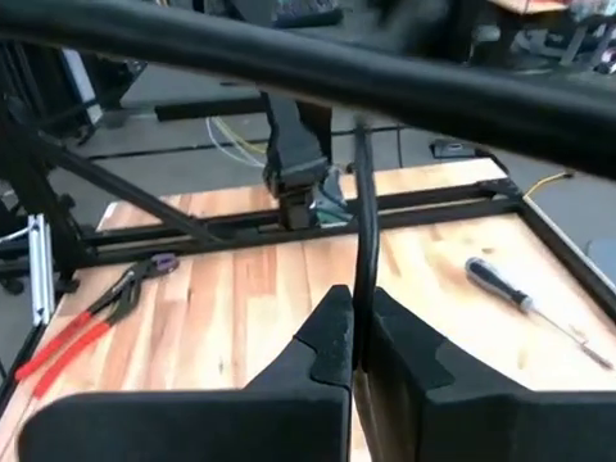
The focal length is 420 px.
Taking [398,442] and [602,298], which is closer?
[398,442]

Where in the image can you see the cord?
(361, 263)

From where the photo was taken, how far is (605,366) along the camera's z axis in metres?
0.448

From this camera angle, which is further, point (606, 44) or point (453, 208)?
point (606, 44)

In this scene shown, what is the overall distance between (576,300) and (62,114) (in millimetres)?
2911

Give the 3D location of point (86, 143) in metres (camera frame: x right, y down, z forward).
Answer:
(-1.531, -0.609, 2.903)

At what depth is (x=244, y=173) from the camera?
2391 mm

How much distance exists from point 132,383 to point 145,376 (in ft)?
0.049

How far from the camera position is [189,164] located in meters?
2.531

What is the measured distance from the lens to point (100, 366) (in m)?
0.506

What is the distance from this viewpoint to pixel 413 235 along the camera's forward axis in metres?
0.656

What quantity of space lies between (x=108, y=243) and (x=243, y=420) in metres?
0.721

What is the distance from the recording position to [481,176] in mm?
761

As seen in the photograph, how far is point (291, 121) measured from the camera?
60.9 centimetres

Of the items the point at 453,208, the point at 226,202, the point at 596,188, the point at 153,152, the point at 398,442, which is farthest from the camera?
the point at 153,152

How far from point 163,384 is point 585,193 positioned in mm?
2241

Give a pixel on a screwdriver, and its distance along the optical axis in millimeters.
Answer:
[497, 281], 534 millimeters

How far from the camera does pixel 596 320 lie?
49.6cm

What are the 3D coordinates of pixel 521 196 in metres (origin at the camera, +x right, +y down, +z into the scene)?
(0.358, -0.057, 0.681)
